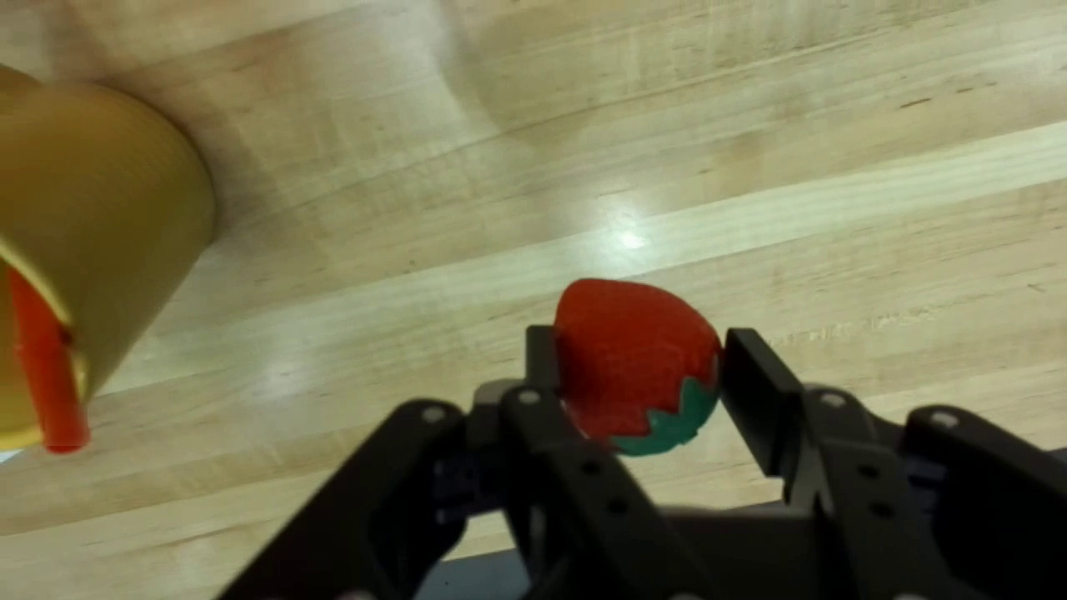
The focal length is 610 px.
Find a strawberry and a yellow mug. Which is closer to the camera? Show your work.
Strawberry: at (626, 349), depth ≈ 14.7 cm
Yellow mug: at (108, 182), depth ≈ 18.7 cm
Comparison: 14.7 < 18.7
Closer to the camera: strawberry
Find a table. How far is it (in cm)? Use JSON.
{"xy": [500, 192], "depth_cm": 25.4}
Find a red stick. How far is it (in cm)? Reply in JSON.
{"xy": [48, 375], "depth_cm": 15.1}
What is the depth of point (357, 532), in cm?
8.6
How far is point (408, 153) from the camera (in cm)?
24.3
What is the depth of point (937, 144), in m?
0.248
